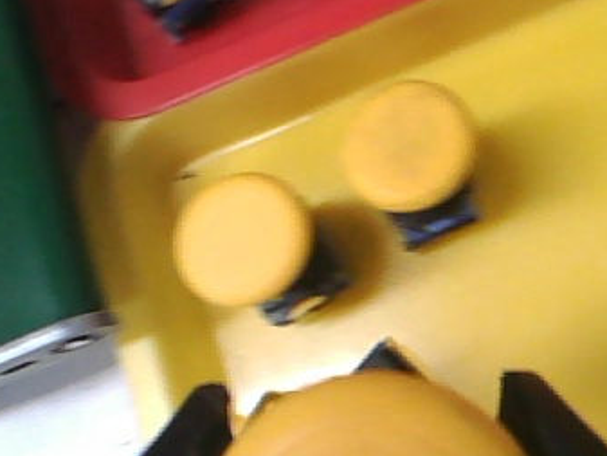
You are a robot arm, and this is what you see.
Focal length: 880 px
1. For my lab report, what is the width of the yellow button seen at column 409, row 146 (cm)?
~3.9 cm.
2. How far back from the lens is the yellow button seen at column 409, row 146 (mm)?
~251 mm.
